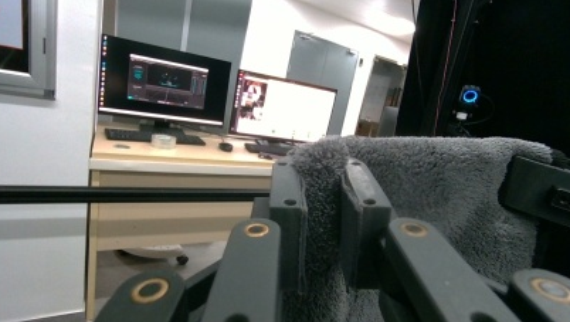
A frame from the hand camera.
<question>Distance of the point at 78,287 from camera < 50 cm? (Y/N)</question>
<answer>N</answer>
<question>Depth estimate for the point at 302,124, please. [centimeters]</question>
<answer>181.4</answer>
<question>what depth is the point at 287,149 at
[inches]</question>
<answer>68.3</answer>
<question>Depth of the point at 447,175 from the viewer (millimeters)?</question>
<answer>128</answer>
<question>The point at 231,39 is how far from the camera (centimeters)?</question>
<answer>176.5</answer>
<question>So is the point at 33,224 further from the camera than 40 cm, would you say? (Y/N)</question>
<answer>Y</answer>
